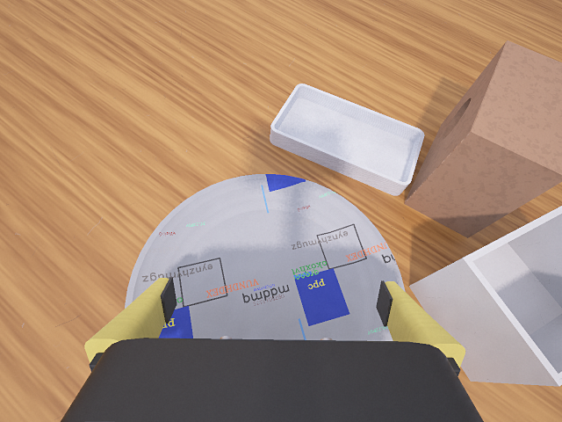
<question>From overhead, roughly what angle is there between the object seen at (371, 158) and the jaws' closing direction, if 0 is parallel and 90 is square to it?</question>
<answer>24 deg.</answer>
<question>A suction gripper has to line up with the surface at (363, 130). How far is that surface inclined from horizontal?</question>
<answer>0 deg.</answer>
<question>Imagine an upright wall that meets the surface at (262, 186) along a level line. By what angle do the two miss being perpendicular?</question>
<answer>25 deg.</answer>
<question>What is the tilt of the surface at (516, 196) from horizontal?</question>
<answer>90 deg.</answer>
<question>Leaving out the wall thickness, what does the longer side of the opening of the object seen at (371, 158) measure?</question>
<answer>10.9 cm.</answer>
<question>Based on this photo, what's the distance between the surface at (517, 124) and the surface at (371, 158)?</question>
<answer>9.7 cm.</answer>
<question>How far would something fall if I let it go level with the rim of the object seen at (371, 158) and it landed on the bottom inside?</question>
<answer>1.3 cm.</answer>
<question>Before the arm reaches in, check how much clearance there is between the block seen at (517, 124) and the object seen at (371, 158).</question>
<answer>0.5 cm.</answer>
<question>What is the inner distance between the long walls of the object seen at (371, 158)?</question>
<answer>5.6 cm.</answer>
